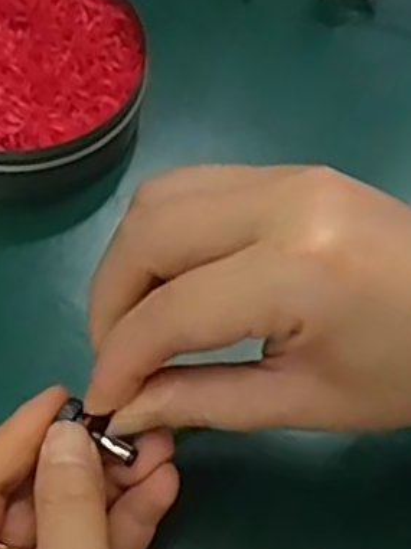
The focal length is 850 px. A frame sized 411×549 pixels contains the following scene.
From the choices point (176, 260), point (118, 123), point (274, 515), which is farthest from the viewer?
point (118, 123)

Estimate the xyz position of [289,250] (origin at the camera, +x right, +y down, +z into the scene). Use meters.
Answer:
(0.017, -0.005, 0.187)

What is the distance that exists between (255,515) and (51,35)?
0.198 meters

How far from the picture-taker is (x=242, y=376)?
0.208 meters

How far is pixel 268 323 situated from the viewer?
0.189 meters

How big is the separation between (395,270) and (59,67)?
186mm

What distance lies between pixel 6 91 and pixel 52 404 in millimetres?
141

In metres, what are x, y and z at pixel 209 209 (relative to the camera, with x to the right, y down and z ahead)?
(0.001, -0.014, 0.205)

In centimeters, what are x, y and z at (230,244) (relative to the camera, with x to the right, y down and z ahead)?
(0.5, -0.6, 19.7)

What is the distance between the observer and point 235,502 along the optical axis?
0.269 metres

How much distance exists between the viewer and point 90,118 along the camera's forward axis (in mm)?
314

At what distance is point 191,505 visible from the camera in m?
0.266

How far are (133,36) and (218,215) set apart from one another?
0.159 metres

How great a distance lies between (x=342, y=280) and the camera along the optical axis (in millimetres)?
186

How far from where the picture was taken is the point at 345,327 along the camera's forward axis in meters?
0.190

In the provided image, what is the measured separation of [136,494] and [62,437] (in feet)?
0.087

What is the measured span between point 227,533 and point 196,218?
113 mm

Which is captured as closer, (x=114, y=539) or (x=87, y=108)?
(x=114, y=539)

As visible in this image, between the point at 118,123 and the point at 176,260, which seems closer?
the point at 176,260

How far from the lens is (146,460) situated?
8.73 inches

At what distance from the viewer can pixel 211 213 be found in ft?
0.670

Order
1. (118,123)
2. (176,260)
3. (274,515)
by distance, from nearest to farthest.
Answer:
1. (176,260)
2. (274,515)
3. (118,123)
